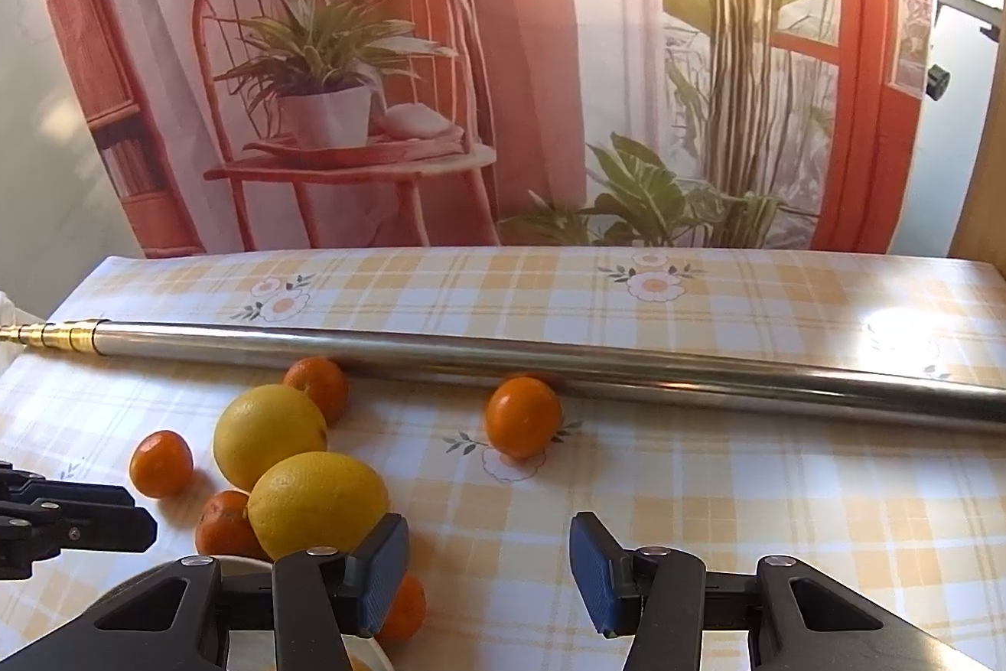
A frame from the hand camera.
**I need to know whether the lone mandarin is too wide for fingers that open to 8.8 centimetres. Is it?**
No.

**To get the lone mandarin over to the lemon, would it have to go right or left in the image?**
Left.

